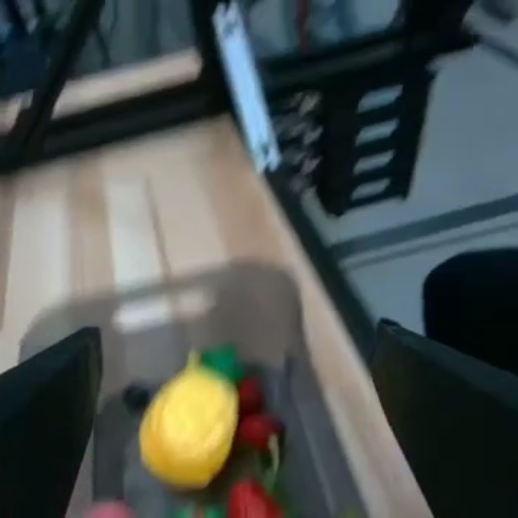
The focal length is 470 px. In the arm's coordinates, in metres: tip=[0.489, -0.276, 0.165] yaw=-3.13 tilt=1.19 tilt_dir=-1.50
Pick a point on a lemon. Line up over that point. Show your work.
Lemon: at (189, 417)
Where the gripper would land: below the image
Offset right in the image ≈ -0.028 m
Offset up in the image ≈ 0.047 m
Image right, in the arm's axes = (cos(yaw), sin(yaw)) = (cos(-3.13), sin(-3.13)) = (-1.000, -0.012)
Image up, in the arm's axes = (-sin(yaw), cos(yaw)) = (0.012, -1.000)
Move = offset right × image right + offset up × image up = -0.028 × (-1.000, -0.012) + 0.047 × (0.012, -1.000) = (0.029, -0.047) m
Goal = tip + move = (0.489, -0.276) + (0.029, -0.047) = (0.518, -0.323) m
Distance to move = √(0.029² + (-0.047)²) = 0.055 m
Lined up before moving (within 0.02 m)? 0.055 ≥ 0.02, so no
